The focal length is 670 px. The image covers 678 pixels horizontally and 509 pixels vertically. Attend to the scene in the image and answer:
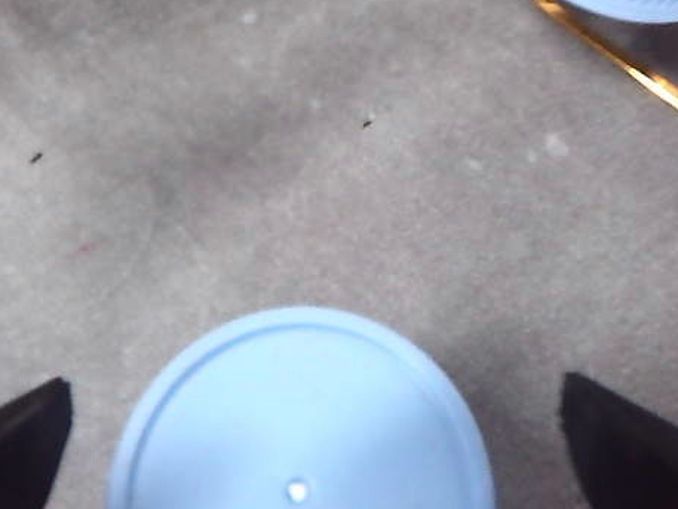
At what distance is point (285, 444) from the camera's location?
3.81 inches

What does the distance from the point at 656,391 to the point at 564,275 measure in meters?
0.04

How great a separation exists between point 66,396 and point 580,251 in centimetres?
17.1

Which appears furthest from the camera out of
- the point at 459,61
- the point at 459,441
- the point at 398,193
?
the point at 459,61

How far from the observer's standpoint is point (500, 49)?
26.1 centimetres

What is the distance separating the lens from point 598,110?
0.25 metres

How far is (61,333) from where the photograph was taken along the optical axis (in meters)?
0.22

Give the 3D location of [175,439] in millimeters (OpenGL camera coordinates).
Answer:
(-24, -27, -98)

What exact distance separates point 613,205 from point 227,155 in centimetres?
13.7

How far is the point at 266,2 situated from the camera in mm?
272

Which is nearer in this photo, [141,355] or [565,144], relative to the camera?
[141,355]

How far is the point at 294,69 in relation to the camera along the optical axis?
0.26m

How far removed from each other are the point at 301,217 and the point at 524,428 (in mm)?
99

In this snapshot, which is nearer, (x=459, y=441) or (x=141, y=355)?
(x=459, y=441)

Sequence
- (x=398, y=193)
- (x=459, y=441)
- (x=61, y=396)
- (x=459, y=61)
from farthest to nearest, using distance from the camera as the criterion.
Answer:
(x=459, y=61)
(x=398, y=193)
(x=61, y=396)
(x=459, y=441)

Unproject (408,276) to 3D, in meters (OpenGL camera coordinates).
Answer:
(0.023, -0.007, -0.225)

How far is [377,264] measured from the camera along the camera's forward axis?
227mm

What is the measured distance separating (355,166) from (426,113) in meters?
0.04

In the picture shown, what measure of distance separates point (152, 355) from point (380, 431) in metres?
0.14

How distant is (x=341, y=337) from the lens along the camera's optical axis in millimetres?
104

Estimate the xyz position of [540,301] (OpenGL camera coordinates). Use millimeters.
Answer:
(66, -15, -221)

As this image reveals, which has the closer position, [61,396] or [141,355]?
[61,396]

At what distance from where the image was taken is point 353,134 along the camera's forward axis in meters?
0.25
